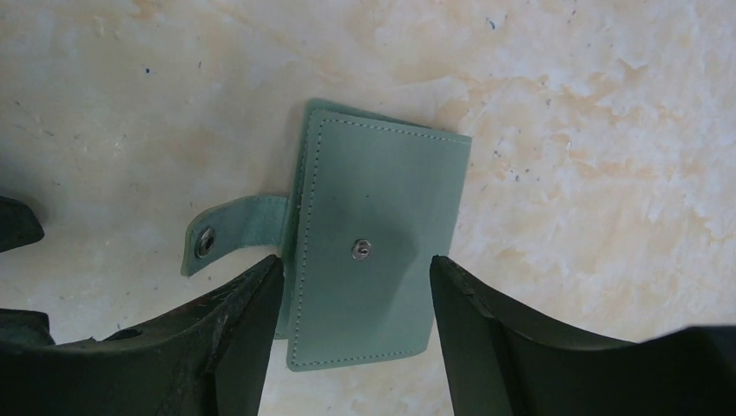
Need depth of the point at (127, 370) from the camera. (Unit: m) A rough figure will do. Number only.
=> 0.05
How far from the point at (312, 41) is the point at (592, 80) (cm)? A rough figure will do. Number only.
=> 16
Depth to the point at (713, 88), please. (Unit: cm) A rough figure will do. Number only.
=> 25
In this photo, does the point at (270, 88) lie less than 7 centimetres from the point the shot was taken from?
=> no
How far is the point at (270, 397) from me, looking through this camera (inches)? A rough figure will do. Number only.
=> 7
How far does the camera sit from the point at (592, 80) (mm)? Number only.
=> 207
